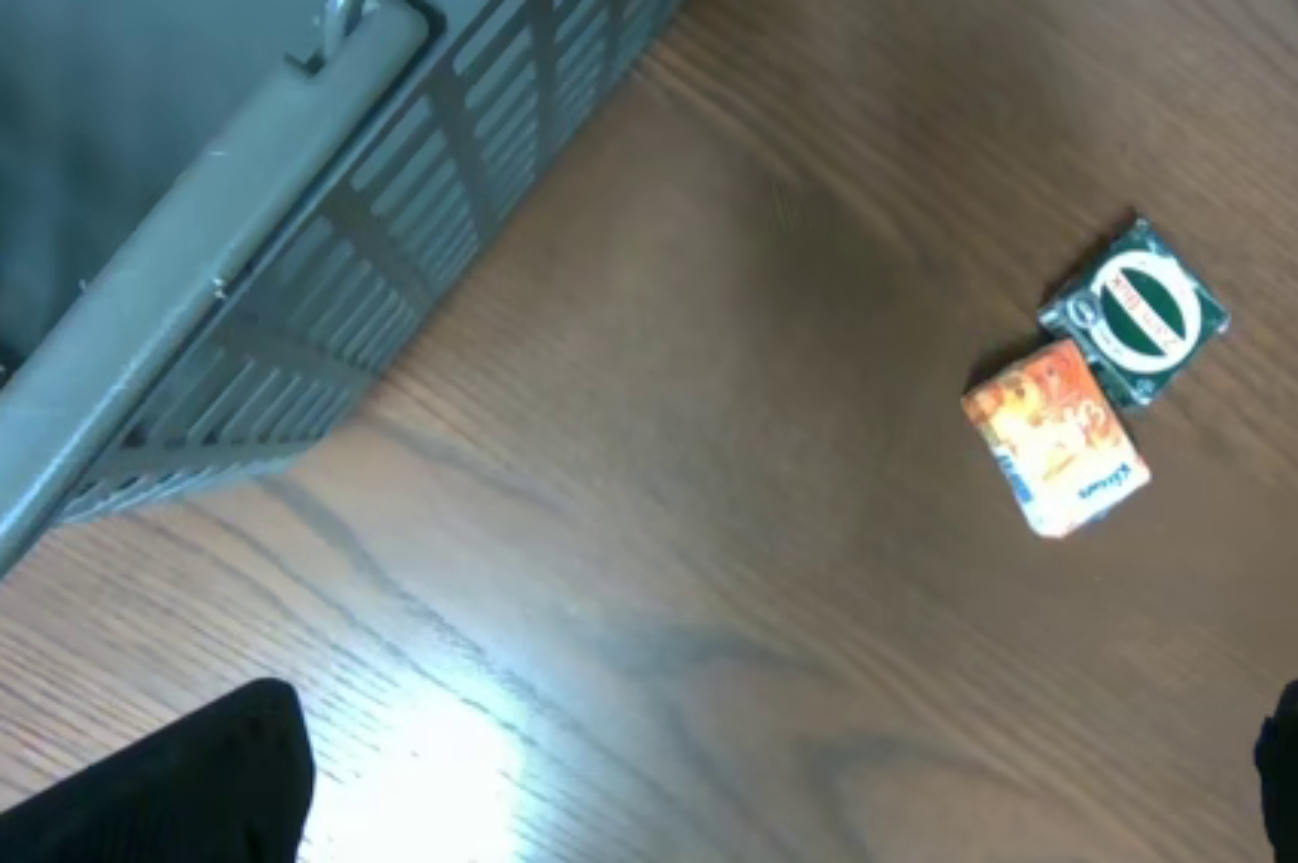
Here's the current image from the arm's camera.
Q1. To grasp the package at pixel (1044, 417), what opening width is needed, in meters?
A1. 0.054 m.

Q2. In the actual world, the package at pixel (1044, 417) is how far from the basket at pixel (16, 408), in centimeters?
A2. 35.9 cm.

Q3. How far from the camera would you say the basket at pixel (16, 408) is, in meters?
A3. 0.164 m.

